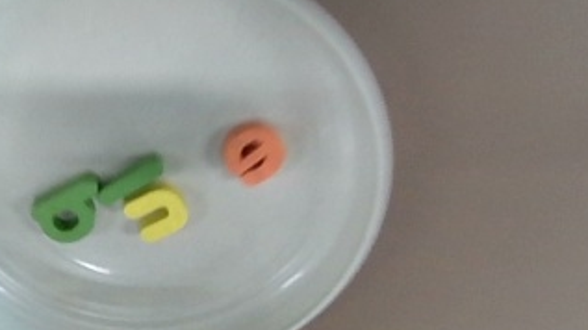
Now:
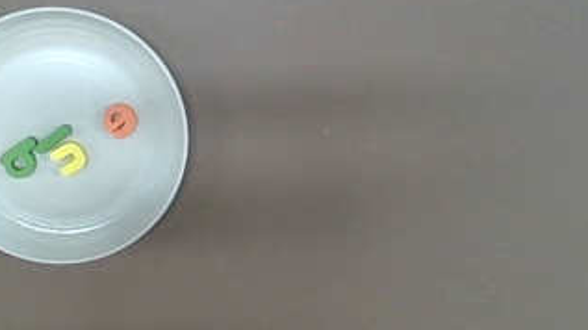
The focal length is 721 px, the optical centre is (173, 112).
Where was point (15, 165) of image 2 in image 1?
[58, 221]
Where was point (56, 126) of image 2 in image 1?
[135, 157]
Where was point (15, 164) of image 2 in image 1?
[59, 218]
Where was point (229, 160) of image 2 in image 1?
[431, 217]
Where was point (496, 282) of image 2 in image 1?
out of view
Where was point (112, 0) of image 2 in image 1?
out of view
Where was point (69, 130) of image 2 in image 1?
[159, 165]
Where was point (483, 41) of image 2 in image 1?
out of view
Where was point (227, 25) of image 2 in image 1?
out of view
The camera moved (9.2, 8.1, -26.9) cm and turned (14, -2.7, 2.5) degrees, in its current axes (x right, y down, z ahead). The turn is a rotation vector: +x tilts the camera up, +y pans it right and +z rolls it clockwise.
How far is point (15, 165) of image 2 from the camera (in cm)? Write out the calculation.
Same point in image 1: (58, 221)
Lens distortion: small
Without the rotation = (58, 221) rotated by (-14, 2.7, -2.5) degrees = (95, 415)
Parallax in y = 415 - 165 = 250 px
Pixels from centre = 415 - 112 = 303 px
Depth = (focal length * move down - pixels from centre * move ahead) / parallax = (721 * 8.1 - 303 * (-26.9)) / 250 = (5840.1 - (-8150.7)) / 250 = 13990.8 / 250 = 56.0 cm
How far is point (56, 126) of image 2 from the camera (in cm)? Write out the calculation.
Same point in image 1: (135, 157)
Lens distortion: small
Without the rotation = (135, 157) rotated by (-14, 2.7, -2.5) degrees = (174, 341)
Parallax in y = 341 - 126 = 215 px
Pixels from centre = 341 - 112 = 229 px
Depth = (focal length * move down - pixels from centre * move ahead) / parallax = (721 * 8.1 - 229 * (-26.9)) / 215 = (5840.1 - (-6160.1)) / 215 = 12000.2 / 215 = 55.8 cm
